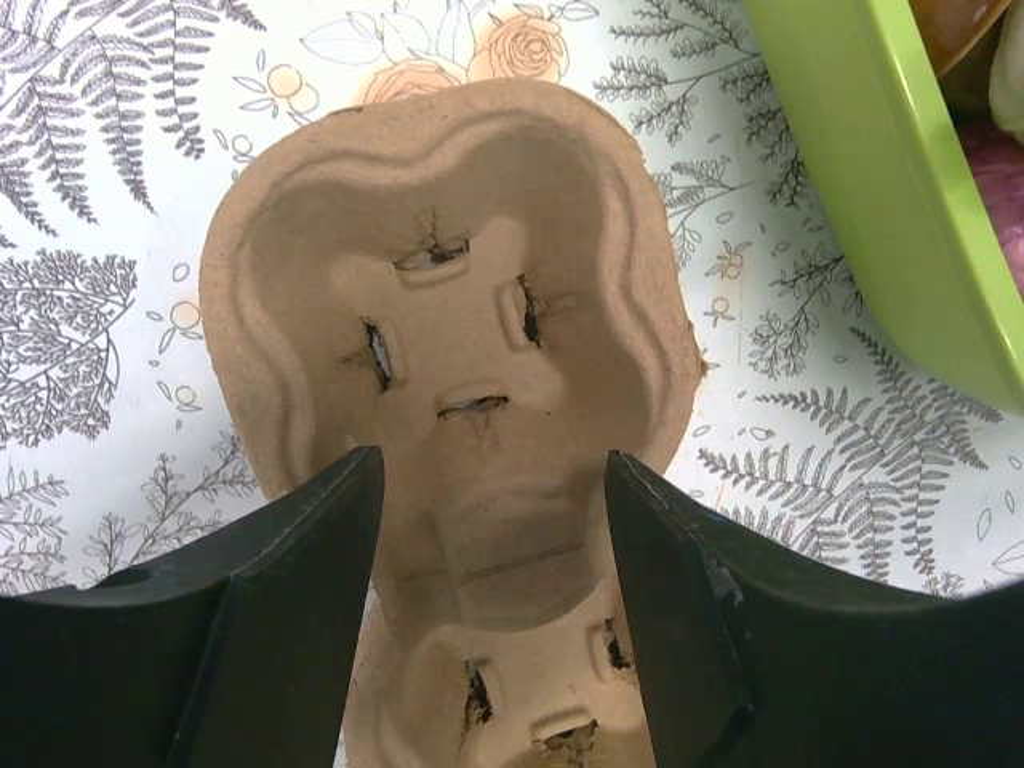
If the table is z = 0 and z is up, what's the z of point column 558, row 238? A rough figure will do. 2 inches
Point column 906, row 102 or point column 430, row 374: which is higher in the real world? point column 906, row 102
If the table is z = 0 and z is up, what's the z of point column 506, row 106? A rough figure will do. 3 inches
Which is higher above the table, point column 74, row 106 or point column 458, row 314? point column 458, row 314
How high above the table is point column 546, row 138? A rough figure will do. 3 inches
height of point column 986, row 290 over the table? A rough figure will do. 3 inches
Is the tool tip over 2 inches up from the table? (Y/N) Y
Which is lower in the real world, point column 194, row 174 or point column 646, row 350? point column 194, row 174
